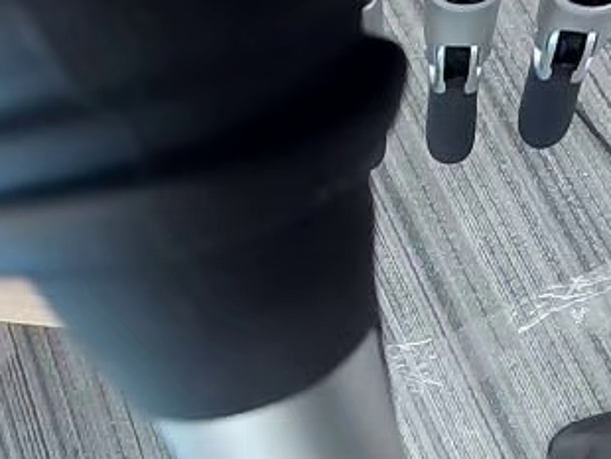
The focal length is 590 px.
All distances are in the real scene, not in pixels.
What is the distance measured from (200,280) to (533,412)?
54.0 centimetres

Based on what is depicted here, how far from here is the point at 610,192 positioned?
0.54 meters

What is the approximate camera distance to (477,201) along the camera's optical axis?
1.938 ft

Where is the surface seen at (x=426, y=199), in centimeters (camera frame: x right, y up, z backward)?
(12.6, 3.1, -61.3)

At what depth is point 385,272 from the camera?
0.61 m

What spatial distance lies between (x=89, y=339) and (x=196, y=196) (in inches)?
1.11

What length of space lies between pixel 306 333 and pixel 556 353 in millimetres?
530

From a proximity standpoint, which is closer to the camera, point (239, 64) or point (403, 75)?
point (239, 64)

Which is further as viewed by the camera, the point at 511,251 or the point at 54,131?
the point at 511,251

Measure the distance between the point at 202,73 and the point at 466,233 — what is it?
1.859ft

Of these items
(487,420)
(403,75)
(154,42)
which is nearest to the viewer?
(154,42)

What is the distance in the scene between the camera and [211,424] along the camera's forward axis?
6.8 cm

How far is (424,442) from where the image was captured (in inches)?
21.82

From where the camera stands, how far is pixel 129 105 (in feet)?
0.15

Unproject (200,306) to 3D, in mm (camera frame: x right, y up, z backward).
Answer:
(-10, -7, -58)

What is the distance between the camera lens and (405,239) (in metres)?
0.61

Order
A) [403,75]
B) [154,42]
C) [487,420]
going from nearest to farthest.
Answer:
[154,42] → [403,75] → [487,420]

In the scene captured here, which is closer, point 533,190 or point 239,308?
point 239,308

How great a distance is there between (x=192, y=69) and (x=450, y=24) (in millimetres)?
121

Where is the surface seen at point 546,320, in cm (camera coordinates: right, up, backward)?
(22.8, -8.6, -53.6)

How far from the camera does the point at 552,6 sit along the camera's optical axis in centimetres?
14.0

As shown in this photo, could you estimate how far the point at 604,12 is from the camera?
0.14 meters

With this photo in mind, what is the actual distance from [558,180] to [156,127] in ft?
1.90
